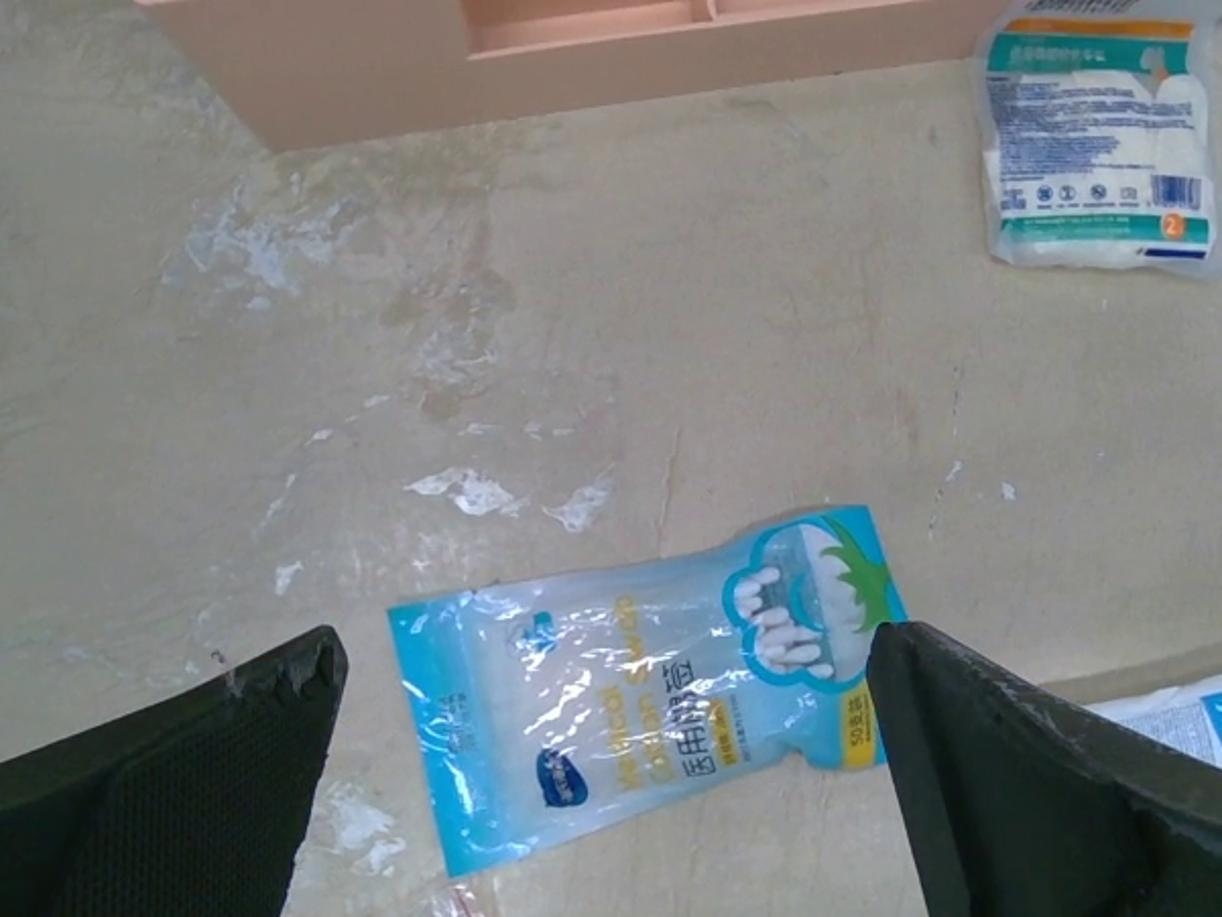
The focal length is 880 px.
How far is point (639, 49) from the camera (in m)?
0.293
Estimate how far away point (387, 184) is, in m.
0.317
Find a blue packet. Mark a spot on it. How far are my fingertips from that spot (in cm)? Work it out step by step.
Where the fingertips would meet: pixel (623, 644), depth ≈ 14.8 cm
Blue packet: pixel (611, 686), depth ≈ 29.6 cm
Ahead = object depth - fingertip depth = 29.6 - 14.8 = 14.8 cm
Right of the fingertips ≈ -1.2 cm
Down from the fingertips ≈ 3.9 cm
Total distance = sqrt(ahead^2 + right^2 + down^2) = sqrt(14.8^2 + (-1.2)^2 + 3.9^2) = 15.4 cm
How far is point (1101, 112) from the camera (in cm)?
32.0
